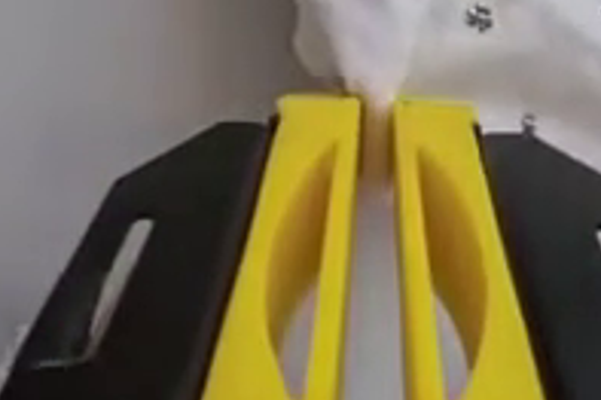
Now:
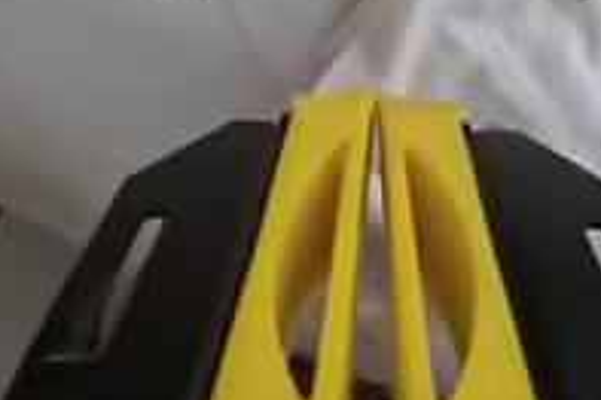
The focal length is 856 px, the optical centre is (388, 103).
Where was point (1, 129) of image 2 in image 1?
out of view
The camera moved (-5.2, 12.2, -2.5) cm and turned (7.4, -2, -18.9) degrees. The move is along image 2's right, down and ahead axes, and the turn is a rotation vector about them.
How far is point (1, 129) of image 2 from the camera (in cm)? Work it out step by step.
In image 1: out of view, so can't triangulate
Depth by eye ~ 23.9 cm
